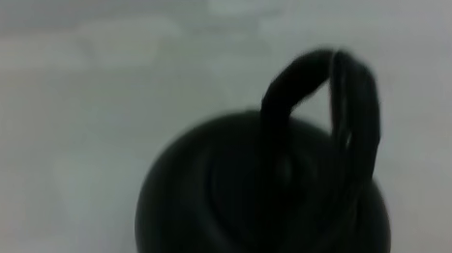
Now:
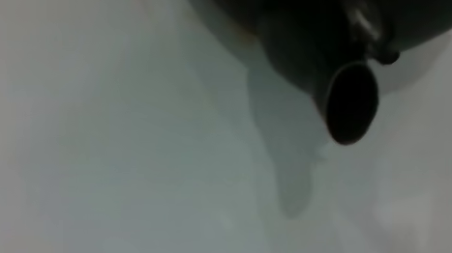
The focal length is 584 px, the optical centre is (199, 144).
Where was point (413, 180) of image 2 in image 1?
out of view
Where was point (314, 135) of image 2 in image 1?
out of view
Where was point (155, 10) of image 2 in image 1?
out of view
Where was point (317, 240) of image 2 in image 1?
out of view
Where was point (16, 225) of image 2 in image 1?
out of view
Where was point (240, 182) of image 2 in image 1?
out of view
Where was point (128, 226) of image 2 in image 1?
out of view
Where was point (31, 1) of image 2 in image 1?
out of view
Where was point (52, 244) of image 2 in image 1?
out of view
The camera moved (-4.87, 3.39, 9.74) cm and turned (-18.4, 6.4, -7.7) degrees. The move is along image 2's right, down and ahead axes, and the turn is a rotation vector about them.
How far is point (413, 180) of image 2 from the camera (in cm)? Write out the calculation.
Match in image 1: out of view, so can't triangulate
Estimated depth ≈ 23.5 cm
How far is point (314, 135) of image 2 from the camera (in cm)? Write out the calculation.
Match in image 1: out of view, so can't triangulate
Estimated depth ≈ 22.4 cm
